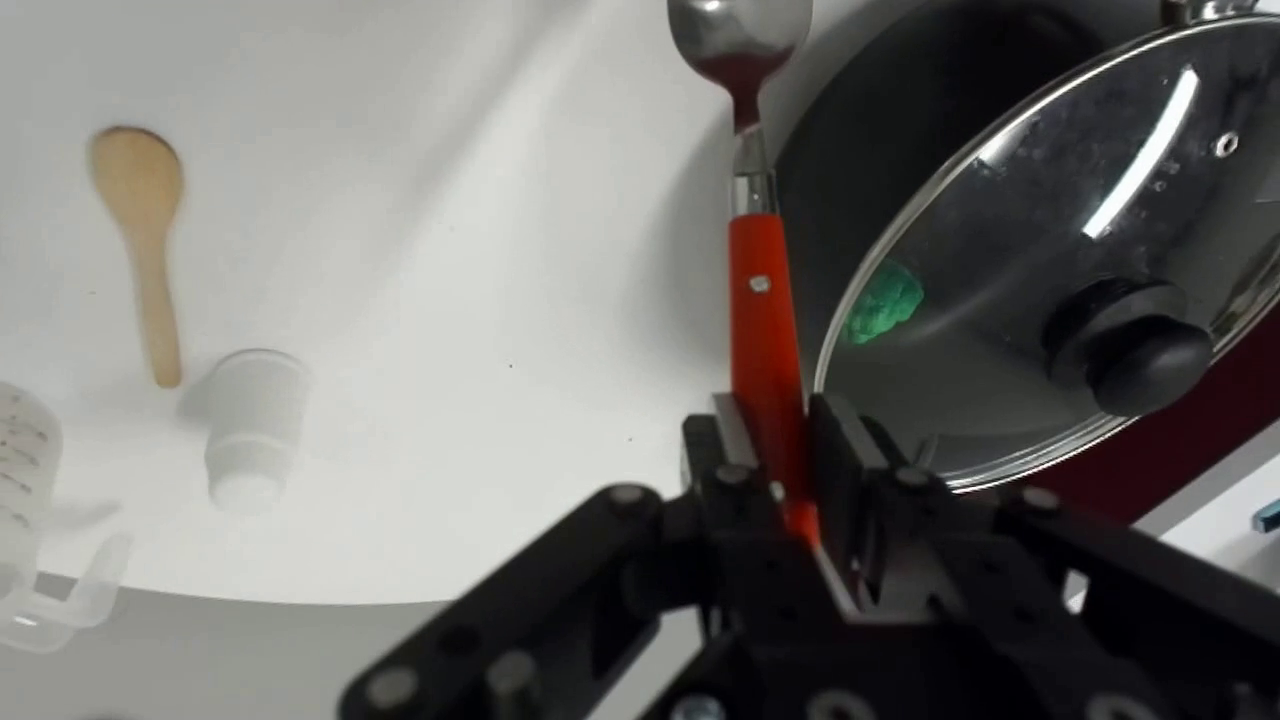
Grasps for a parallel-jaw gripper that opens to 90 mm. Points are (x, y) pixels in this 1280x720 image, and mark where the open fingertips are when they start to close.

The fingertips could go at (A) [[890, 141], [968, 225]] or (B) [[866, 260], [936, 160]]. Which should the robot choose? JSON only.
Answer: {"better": "A", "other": "too_narrow"}

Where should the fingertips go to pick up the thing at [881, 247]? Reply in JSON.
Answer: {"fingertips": [[862, 188], [933, 235]]}

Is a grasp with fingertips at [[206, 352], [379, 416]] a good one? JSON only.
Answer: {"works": false, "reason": "misses"}

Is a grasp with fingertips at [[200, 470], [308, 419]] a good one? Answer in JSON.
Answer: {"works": true}

